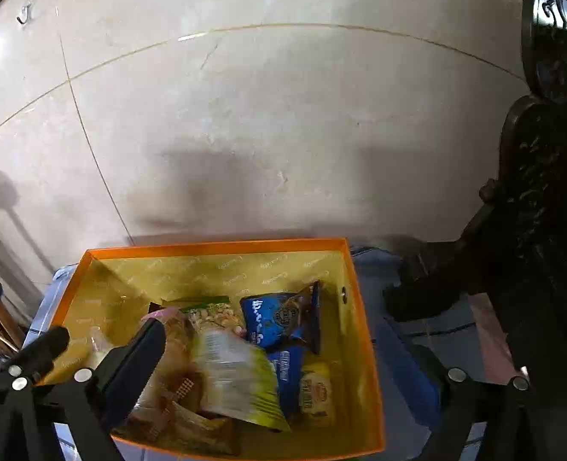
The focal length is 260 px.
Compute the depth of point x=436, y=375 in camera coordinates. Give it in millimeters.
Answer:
Looks like 65 mm.
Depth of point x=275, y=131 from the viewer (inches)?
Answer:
I'd say 10.1 in.
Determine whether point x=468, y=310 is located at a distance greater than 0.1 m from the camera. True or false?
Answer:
True
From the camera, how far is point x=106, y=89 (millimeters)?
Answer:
The camera is 208 mm from point x=106, y=89.
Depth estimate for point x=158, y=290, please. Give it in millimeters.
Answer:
That's 324 mm.
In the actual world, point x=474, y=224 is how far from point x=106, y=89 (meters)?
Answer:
Roughly 0.415 m.
